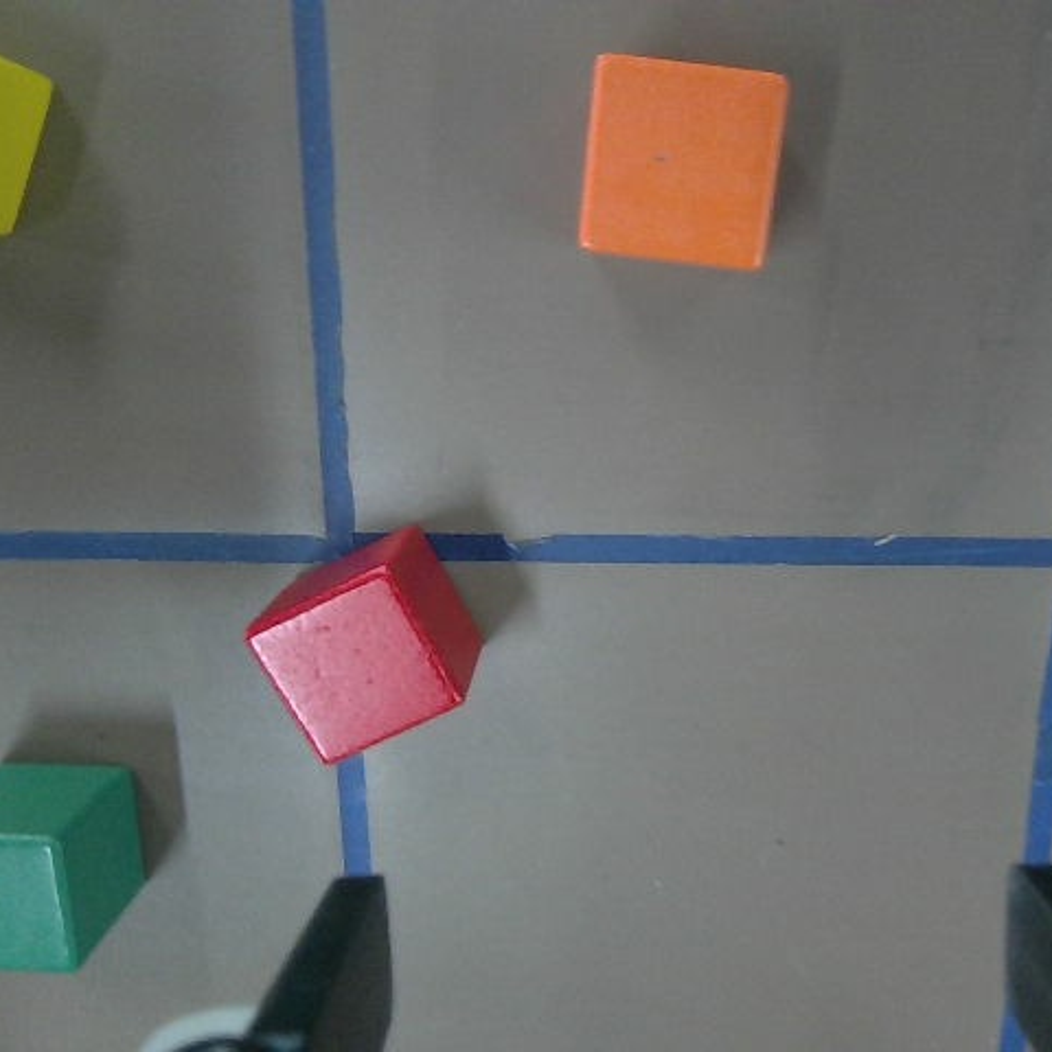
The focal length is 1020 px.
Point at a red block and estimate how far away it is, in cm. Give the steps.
Pixel: (371, 645)
Endpoints: (279, 690), (460, 600)
Size in pixels = √((460 - 279)² + (690 - 600)²) = 202 px
Actual size ≈ 6.3 cm
Distance = focal length · actual size / size in pixels = 1020 · 6.3 / 202 = 31.8 cm
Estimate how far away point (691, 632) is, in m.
0.348
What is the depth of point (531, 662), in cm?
35.2
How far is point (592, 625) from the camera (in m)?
0.348
